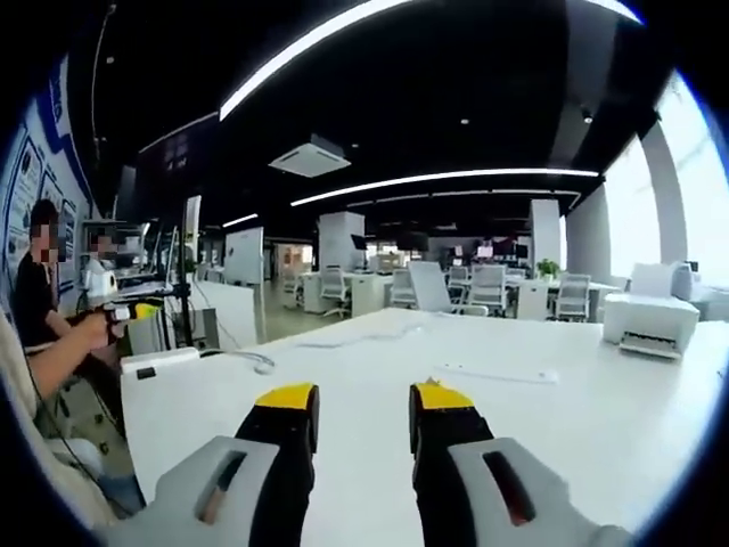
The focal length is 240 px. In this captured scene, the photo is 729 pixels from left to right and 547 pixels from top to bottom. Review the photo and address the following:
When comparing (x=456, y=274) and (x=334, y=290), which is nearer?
(x=334, y=290)

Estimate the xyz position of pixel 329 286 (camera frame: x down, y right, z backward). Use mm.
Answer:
(166, -599, -4216)

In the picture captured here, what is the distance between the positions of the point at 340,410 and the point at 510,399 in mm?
304

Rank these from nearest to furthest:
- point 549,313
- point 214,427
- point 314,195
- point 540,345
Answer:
1. point 214,427
2. point 540,345
3. point 549,313
4. point 314,195

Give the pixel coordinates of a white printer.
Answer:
(649,319)

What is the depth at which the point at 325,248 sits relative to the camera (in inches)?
202.88

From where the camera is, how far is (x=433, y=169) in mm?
4061

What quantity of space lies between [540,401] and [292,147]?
3454 mm

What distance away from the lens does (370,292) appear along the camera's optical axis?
12.473 ft

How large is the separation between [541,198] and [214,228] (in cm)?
750.5

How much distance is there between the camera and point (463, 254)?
200.91 inches

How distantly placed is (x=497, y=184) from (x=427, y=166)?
168.4cm

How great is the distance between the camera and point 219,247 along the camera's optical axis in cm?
467.5

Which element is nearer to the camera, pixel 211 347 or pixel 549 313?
pixel 211 347

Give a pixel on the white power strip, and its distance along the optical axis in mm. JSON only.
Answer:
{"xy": [168, 357], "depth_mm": 411}

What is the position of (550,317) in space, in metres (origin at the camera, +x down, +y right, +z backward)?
(0.534, 2.485, -2.446)

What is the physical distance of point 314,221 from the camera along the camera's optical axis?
5.161 metres

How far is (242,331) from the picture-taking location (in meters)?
1.918

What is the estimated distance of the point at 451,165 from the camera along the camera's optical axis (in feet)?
12.613
